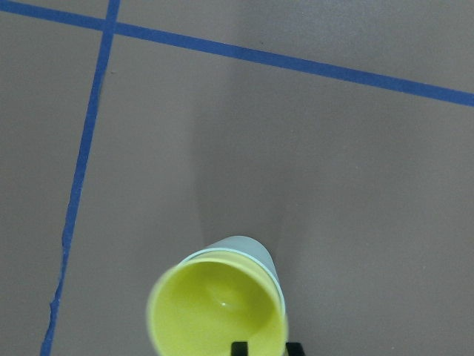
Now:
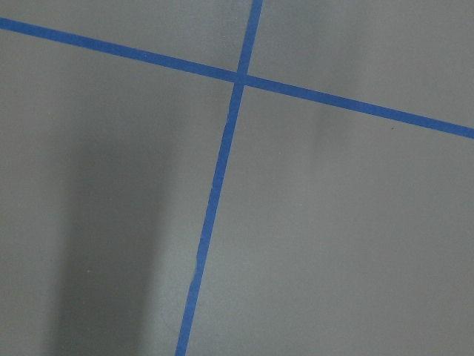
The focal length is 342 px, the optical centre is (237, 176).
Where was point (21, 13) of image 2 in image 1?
[328, 55]
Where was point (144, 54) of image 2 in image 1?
[471, 98]
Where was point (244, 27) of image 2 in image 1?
out of view
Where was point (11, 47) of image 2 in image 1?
[316, 93]
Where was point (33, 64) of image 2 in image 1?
[340, 112]
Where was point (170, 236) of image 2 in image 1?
out of view
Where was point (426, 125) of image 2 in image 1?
out of view
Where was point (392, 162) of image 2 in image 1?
out of view
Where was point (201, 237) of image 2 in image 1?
out of view
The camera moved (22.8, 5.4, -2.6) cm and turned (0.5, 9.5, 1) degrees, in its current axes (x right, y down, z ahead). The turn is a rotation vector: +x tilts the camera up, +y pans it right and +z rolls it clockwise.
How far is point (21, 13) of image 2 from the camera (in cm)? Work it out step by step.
Same point in image 1: (328, 55)
Lens distortion: small
Without the rotation = (328, 55) rotated by (-0.5, -9.5, -1) degrees = (267, 61)
Parallax in x = 267 - 21 = 246 px
Pixels from centre = 267 - 237 = 30 px
Depth = (focal length * move right - pixels from centre * move ahead) / parallax = (342 * 22.8 - 30 * (-2.6)) / 246 = (7797.6 - (-78)) / 246 = 7875.6 / 246 = 32.0 cm
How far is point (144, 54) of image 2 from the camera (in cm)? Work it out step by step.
Same point in image 1: (471, 98)
Lens distortion: small
Without the rotation = (471, 98) rotated by (-0.5, -9.5, -1) degrees = (394, 105)
Parallax in x = 394 - 144 = 250 px
Pixels from centre = 394 - 237 = 157 px
Depth = (focal length * move right - pixels from centre * move ahead) / parallax = (342 * 22.8 - 157 * (-2.6)) / 250 = (7797.6 - (-408.2)) / 250 = 8205.8 / 250 = 32.8 cm
